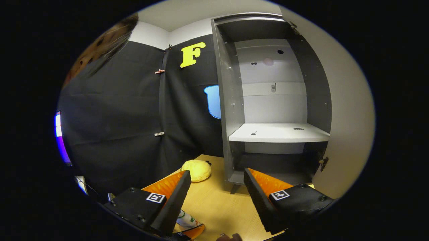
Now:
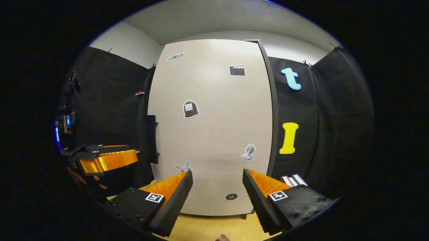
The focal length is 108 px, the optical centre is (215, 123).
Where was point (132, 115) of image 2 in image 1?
[154, 94]
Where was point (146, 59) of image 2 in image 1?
[159, 42]
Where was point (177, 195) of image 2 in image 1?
on the gripper
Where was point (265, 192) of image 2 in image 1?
on the gripper
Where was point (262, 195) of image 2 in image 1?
on the gripper
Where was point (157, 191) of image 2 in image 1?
on the gripper
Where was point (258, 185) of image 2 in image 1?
on the gripper
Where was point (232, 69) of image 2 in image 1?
moved
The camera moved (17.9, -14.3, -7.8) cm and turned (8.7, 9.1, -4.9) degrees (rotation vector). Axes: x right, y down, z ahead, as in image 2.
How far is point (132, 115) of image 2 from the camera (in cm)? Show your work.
In image 1: (154, 94)
Lens distortion: too large to triangulate
Depth ~ 87.8 cm
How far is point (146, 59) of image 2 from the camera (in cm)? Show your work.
In image 1: (159, 42)
Lens distortion: too large to triangulate
Depth ~ 97.3 cm
